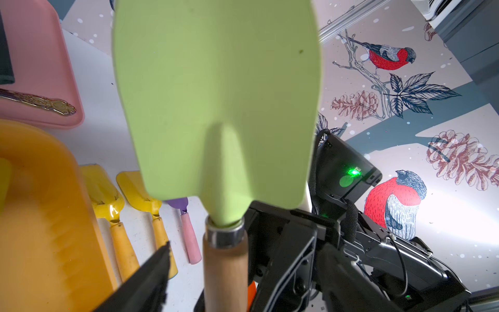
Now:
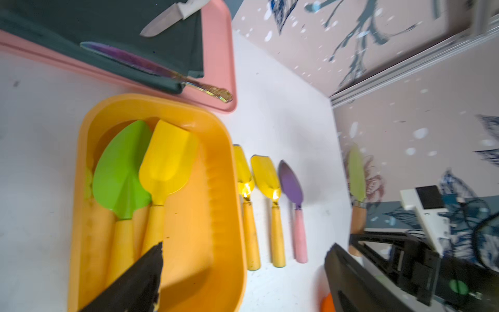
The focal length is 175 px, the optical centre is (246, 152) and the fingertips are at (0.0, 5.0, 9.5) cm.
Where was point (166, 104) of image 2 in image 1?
out of view
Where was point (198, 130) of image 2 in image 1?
[14, 153]
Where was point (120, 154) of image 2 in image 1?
out of view
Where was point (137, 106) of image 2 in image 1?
out of view
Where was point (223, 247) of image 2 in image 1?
[82, 288]
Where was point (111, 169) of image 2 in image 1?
out of view
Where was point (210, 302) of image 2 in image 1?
out of view
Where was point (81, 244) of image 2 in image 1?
out of view
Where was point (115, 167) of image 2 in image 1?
out of view
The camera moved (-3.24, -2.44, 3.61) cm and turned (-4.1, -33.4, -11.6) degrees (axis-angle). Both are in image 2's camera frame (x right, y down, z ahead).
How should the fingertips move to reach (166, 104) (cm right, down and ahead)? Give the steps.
Match in image 1: out of view, so can't triangulate
Depth ≈ 20.1 cm
Right of the camera ≈ -9.2 cm
Down from the camera ≈ -5.2 cm
Offset = (right, down, depth) − fingertips = (-9.2, -5.2, 20.1) − (0.0, 5.0, 9.5) = (-9.2, -10.2, 10.6) cm
If I closed now, would that point be between the fingertips? no
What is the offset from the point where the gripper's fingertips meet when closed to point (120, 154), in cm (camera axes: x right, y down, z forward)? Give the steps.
Match in image 1: out of view, so can't triangulate
Depth ≈ 19.8 cm
Right of the camera = (x − centre x) × depth ÷ focal length = (120 − 246) × 19.8 ÷ 175 = -14.3 cm
Down from the camera = (y − centre y) × depth ÷ focal length = (154 − 152) × 19.8 ÷ 175 = 0.2 cm
Offset = (right, down, depth) − fingertips = (-14.3, 0.2, 19.8) − (0.0, 5.0, 9.5) = (-14.3, -4.8, 10.3) cm
If I closed now, would that point be between the fingertips? no
